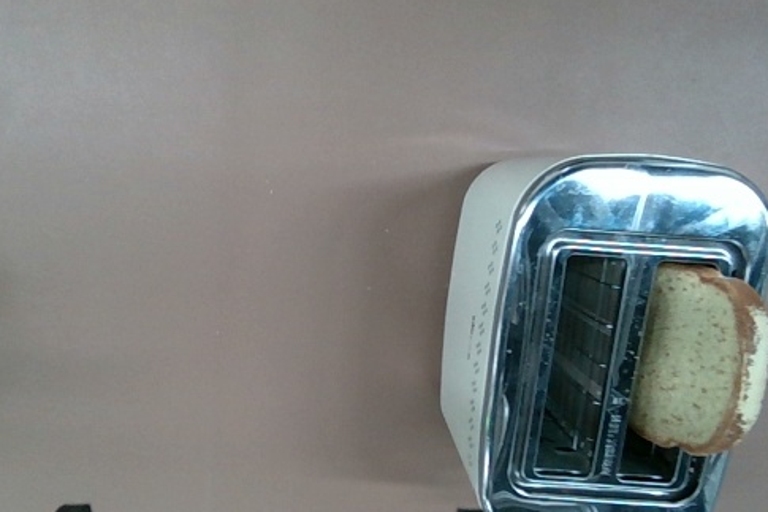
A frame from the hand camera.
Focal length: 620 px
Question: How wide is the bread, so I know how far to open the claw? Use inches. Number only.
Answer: 2.7

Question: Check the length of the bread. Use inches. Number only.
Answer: 4.0

